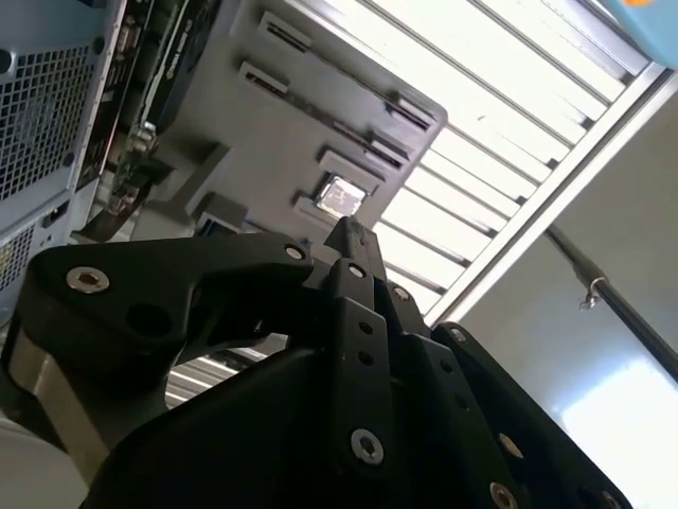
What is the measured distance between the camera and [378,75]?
31.8 cm

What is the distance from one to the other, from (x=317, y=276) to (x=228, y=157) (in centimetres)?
26.8

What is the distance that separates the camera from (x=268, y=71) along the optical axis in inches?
12.38

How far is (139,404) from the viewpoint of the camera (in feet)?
0.221

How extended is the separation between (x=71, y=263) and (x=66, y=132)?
0.246 m

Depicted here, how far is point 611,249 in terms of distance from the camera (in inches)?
24.49

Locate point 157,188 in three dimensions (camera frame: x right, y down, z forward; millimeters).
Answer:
(-149, -54, 344)

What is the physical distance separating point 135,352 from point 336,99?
0.297 meters

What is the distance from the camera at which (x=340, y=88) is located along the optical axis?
12.67 inches

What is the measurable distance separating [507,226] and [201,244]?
0.357m

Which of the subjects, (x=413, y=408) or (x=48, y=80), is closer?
(x=413, y=408)

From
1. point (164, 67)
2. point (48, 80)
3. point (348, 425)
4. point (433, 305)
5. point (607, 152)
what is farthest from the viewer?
point (433, 305)

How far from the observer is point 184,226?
23.8cm

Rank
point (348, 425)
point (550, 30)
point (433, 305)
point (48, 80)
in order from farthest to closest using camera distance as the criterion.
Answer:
1. point (433, 305)
2. point (550, 30)
3. point (48, 80)
4. point (348, 425)

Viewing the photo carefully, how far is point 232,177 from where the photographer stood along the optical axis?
14.26 inches

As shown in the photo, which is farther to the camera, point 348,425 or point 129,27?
point 129,27

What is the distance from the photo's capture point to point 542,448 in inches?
3.25

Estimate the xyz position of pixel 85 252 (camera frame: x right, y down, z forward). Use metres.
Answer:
(-0.046, 0.000, 0.076)

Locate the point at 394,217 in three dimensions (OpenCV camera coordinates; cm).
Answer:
(5.3, -3.3, 39.1)

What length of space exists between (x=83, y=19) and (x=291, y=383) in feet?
0.800

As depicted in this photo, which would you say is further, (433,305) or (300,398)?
(433,305)

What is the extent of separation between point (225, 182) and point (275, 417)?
1.053 feet

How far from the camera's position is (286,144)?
347mm
